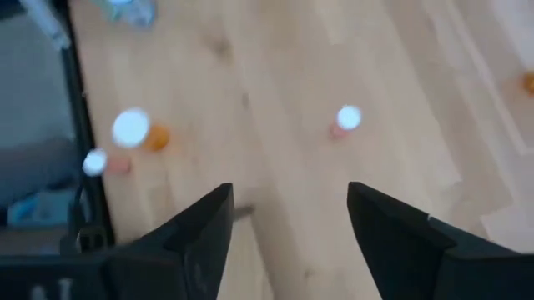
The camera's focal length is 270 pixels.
If the gripper's fingertips are the origin and the axes are the camera's (x right, y up, z backward), what are the small bottle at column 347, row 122's coordinates in mm? 81, 50, -203
